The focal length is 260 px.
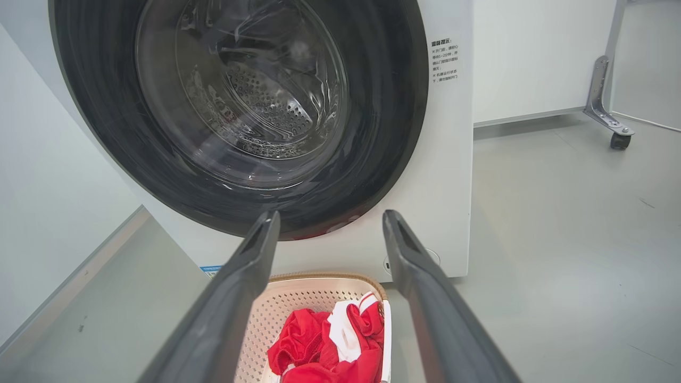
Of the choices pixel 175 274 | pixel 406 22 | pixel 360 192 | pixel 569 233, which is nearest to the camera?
pixel 406 22

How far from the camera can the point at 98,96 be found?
1.178 feet

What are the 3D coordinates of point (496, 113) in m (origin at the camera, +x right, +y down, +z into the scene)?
(0.561, -0.354, 0.933)

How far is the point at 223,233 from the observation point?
519 millimetres

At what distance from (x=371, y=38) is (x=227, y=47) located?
0.205 meters

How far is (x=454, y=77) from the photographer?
32.8 cm

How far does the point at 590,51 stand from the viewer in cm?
79.0

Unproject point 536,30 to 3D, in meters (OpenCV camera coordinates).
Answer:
(0.595, -0.551, 0.767)

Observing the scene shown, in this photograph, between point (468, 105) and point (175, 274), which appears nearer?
point (468, 105)

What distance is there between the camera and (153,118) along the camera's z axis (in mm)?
401

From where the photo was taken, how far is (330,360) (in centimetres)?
44.1

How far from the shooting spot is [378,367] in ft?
1.312

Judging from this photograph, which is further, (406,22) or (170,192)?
(170,192)

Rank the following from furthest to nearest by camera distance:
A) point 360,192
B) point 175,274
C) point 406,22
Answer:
point 175,274
point 360,192
point 406,22

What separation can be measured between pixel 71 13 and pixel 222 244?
1.328 ft

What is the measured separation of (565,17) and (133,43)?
108.7cm

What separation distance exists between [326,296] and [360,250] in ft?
0.366

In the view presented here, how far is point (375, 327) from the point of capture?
429mm

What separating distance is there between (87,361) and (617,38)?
174.9cm

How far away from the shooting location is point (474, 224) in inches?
27.61

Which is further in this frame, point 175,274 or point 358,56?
point 175,274

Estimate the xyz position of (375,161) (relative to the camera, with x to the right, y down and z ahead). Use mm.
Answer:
(52, -75, 391)

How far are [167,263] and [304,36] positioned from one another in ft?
2.824
